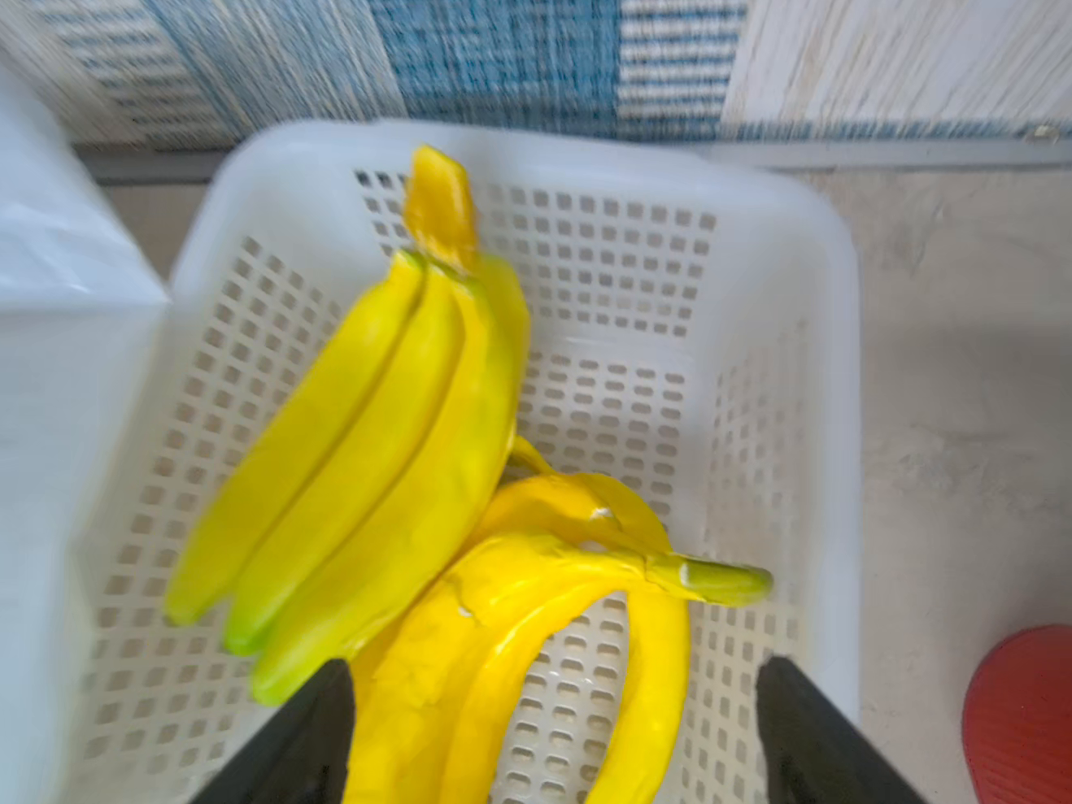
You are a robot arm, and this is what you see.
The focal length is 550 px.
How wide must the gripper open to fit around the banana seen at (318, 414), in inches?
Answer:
Roughly 1in
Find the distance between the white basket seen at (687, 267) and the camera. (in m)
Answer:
Roughly 0.27m
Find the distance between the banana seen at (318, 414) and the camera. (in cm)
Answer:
Roughly 25cm
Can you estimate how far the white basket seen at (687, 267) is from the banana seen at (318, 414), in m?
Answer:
Roughly 0.19m
